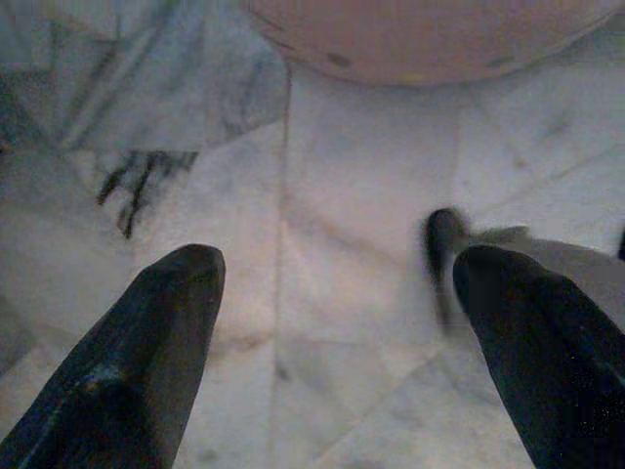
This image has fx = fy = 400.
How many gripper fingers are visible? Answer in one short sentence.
There are two gripper fingers visible.
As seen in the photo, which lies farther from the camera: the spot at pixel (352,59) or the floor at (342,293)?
floor at (342,293)
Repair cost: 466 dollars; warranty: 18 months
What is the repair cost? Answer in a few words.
466 dollars
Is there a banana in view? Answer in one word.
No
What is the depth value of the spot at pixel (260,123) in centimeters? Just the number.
65.4
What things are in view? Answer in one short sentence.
Two dark gripper fingers, a marble-like tiled floor, a rounded pinkish object, and a blurry grey and black object are in view.
